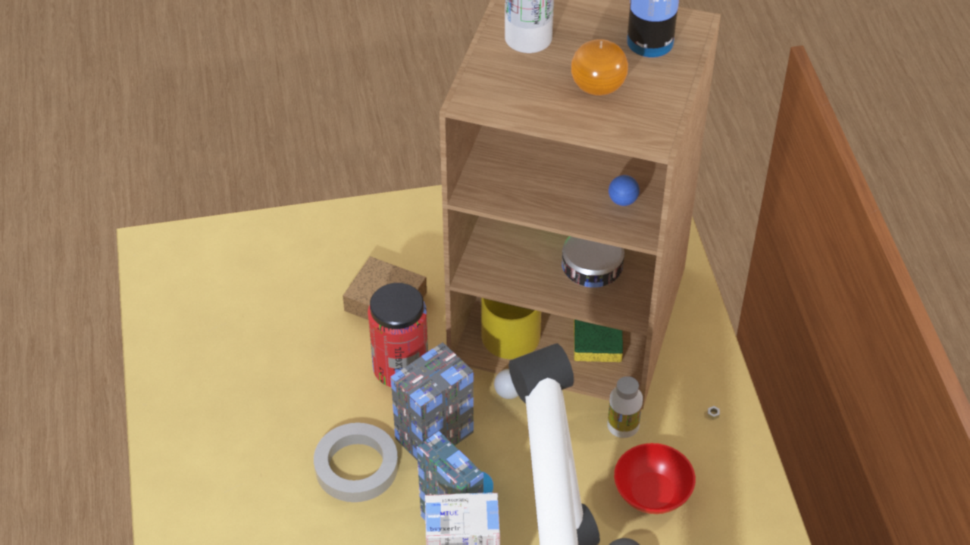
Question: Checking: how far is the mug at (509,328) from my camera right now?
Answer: 232 cm

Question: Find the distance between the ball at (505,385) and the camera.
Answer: 231 cm

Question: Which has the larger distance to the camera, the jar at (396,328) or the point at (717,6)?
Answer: The point at (717,6)

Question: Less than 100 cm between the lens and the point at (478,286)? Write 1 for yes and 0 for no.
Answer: 0

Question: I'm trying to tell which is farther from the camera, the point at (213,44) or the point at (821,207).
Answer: The point at (213,44)

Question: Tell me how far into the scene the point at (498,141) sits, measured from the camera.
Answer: 220 cm

